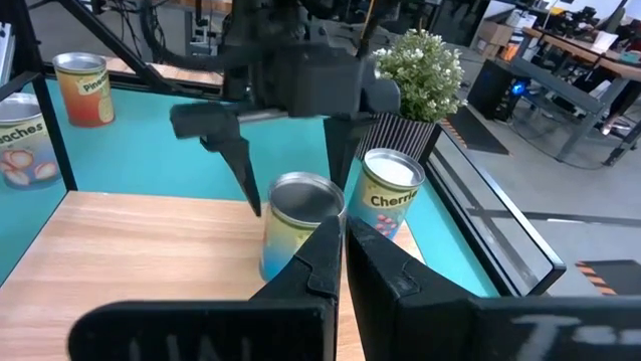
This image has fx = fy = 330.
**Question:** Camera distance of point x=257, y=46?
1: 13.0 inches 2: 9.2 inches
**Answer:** 2

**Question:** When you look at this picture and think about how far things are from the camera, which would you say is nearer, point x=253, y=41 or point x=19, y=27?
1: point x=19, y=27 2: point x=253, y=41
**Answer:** 2

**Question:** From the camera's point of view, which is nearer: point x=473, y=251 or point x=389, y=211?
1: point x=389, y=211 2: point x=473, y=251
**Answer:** 1

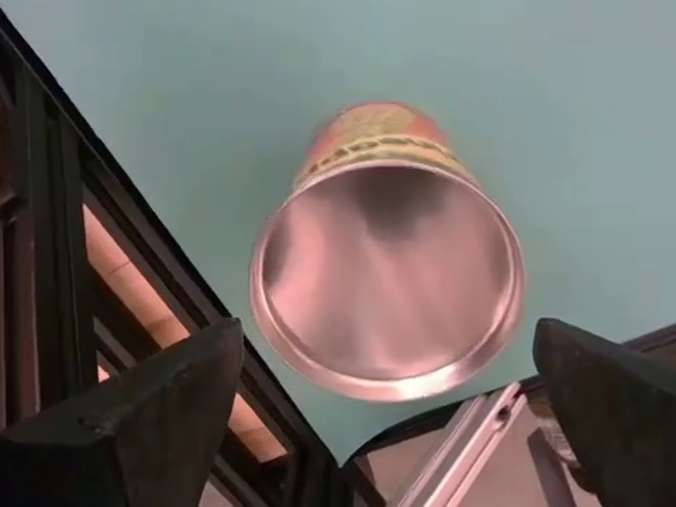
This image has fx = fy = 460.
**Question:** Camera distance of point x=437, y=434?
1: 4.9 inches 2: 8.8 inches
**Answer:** 2

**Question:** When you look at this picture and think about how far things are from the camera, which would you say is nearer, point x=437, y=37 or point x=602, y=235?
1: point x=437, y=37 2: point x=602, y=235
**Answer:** 1

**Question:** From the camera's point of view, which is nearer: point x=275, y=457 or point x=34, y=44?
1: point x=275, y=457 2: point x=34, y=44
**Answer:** 2

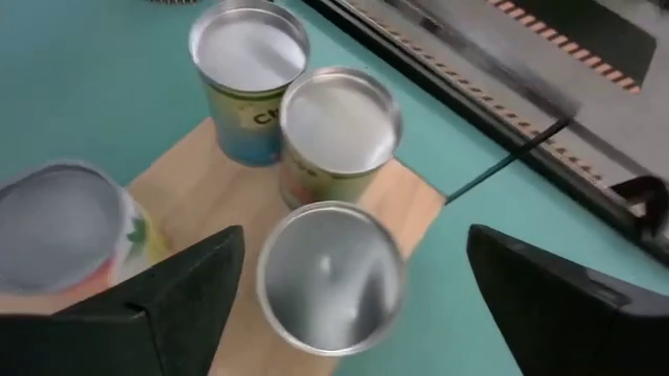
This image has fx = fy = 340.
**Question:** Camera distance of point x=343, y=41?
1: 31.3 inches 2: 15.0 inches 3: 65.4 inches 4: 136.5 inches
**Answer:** 2

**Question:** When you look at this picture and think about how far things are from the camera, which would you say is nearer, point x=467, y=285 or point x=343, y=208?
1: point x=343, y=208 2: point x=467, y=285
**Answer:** 1

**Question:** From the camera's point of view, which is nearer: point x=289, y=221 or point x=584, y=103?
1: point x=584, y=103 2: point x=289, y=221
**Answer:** 2

